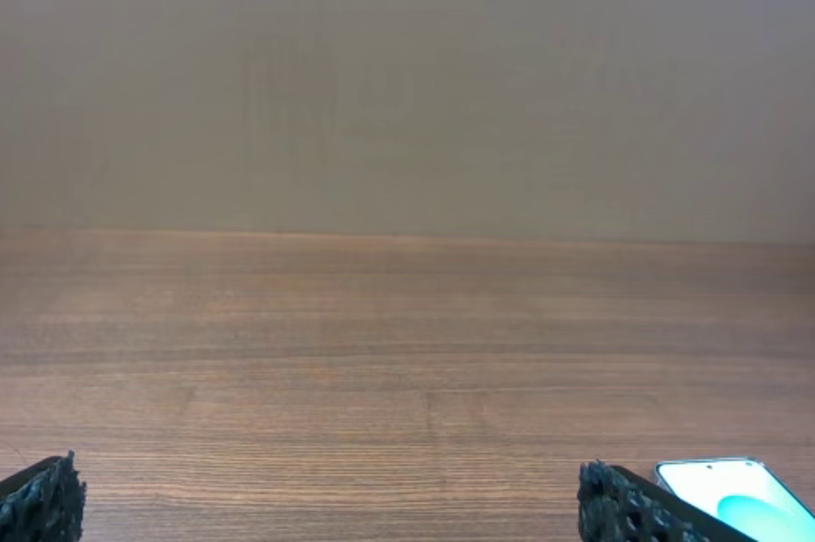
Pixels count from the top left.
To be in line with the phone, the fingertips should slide 23 cm to the right.
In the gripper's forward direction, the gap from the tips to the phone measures 16 cm.
